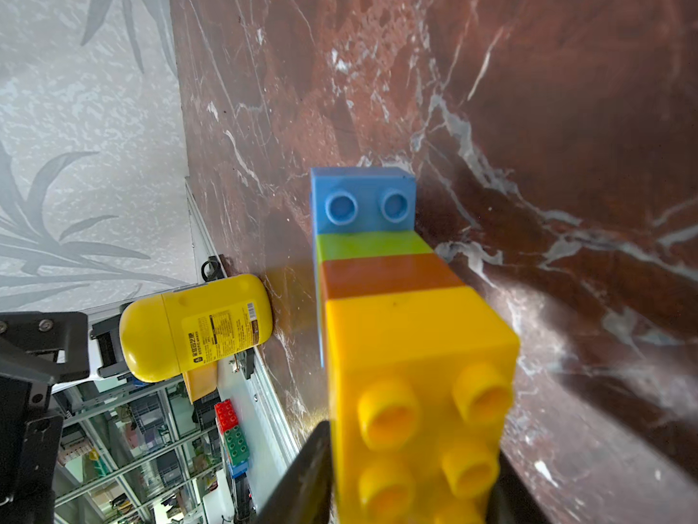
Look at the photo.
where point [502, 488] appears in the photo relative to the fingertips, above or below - Below.
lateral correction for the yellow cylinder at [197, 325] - 18.3 cm to the left.
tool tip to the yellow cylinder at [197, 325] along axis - 17.0 cm.
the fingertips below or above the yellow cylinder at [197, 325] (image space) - Below.
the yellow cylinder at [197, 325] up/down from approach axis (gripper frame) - 10.1 cm down.
